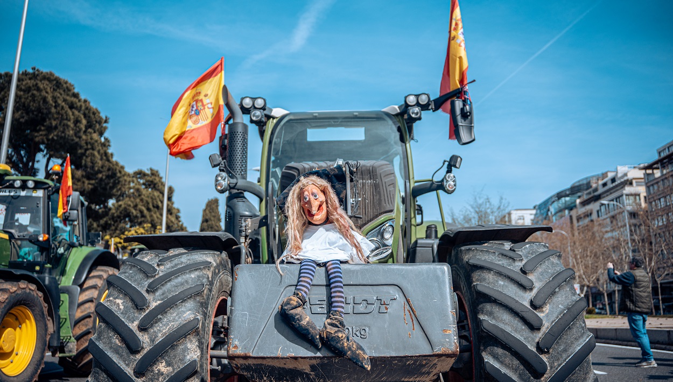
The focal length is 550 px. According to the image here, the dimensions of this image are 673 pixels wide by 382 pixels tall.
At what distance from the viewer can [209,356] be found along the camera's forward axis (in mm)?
3338

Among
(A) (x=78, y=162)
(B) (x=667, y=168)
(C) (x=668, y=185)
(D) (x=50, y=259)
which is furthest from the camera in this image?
(B) (x=667, y=168)

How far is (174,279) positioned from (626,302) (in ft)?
30.3

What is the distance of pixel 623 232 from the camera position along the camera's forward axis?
45.1 m

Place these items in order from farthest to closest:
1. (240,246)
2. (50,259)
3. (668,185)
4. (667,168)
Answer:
(667,168)
(668,185)
(50,259)
(240,246)

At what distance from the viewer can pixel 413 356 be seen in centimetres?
317

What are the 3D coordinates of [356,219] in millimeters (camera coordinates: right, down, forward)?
(173, 243, 4707)

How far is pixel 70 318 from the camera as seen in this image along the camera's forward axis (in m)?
8.28

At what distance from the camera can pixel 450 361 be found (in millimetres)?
3219

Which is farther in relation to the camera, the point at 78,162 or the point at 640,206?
the point at 640,206

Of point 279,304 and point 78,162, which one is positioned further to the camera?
point 78,162

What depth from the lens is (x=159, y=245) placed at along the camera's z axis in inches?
154

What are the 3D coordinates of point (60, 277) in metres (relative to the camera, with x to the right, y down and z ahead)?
(-4.42, 1.39, 8.77)

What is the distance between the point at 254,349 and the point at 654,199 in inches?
2305

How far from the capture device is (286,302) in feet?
10.4

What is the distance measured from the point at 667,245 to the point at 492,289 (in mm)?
36939

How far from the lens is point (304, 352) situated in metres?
3.11

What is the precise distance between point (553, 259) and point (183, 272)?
236 centimetres

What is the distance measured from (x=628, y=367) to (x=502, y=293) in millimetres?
7496

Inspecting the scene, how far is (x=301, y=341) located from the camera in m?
3.14

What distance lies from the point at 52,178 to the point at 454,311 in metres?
26.4

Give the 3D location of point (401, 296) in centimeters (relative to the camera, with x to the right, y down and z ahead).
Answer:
(39, 63, 329)

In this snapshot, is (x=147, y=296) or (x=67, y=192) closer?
(x=147, y=296)
